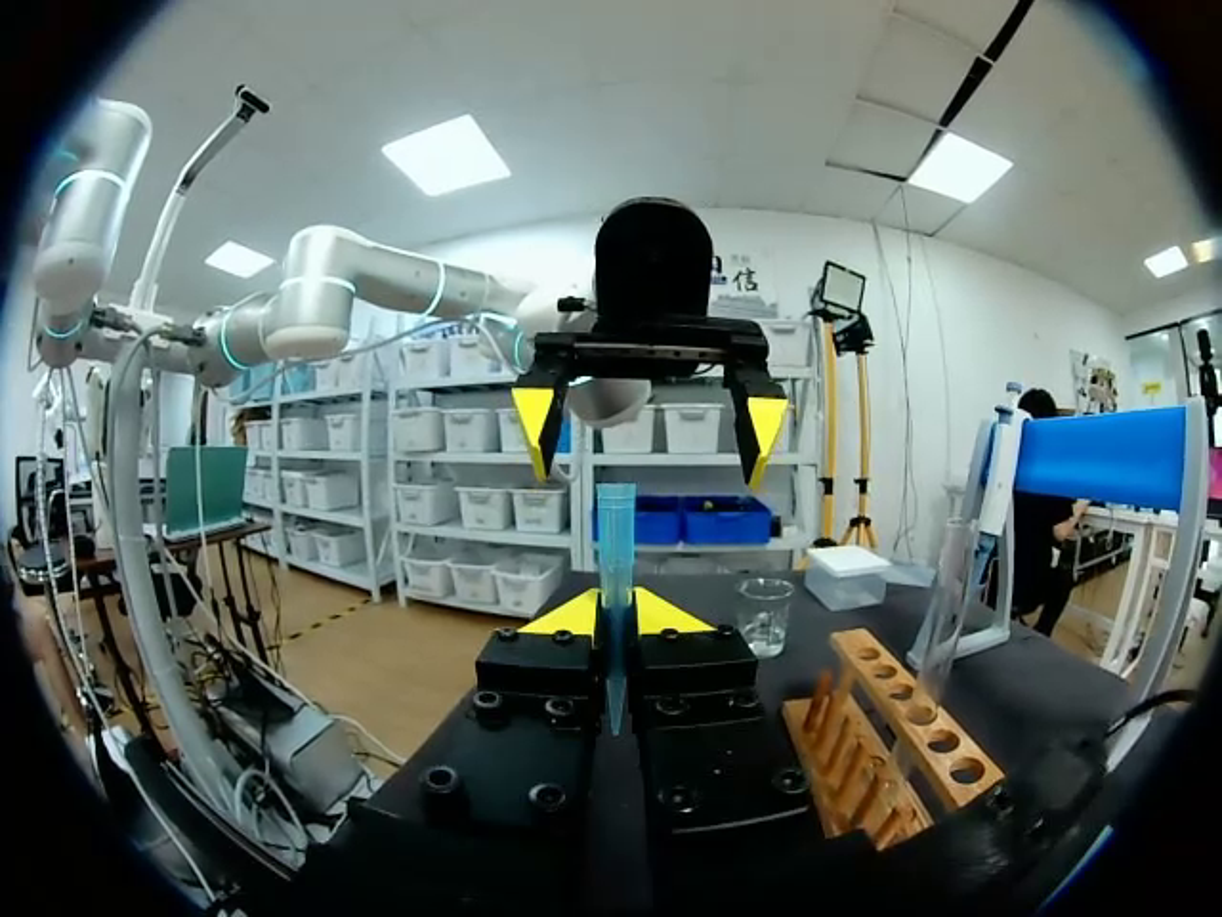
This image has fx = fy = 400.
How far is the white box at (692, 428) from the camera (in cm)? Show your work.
True size ≈ 24.5 cm
Endpoints: (667, 428), (718, 428)
Apparent size = 718 - 667 = 51 px
Distance from the camera = focal length × true size / apparent size = 400 × 24.5 / 51 = 192.2 cm
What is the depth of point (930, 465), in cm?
215.7
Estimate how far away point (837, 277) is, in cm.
151.8
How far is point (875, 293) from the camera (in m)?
2.20
